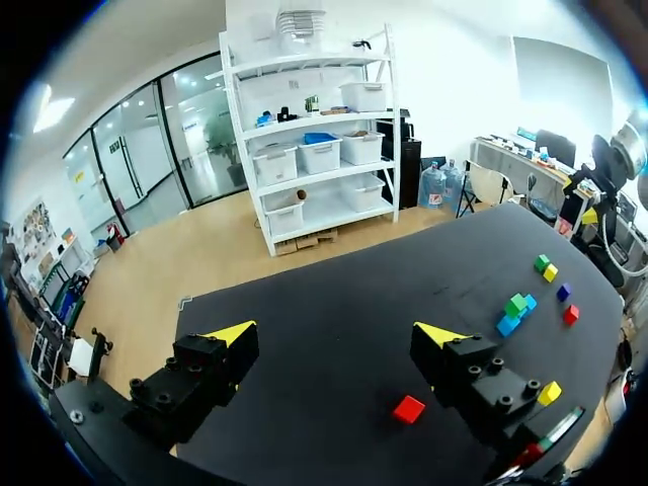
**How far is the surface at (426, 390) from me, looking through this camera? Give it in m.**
approx. 0.232 metres

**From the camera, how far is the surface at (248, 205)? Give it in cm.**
approx. 244.6 centimetres

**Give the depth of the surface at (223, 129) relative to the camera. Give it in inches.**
approx. 86.8 inches

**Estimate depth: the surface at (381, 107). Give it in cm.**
approx. 123.0 centimetres

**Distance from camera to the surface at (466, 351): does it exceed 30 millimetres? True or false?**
true

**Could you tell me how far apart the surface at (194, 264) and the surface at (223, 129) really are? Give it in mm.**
approx. 1811 millimetres

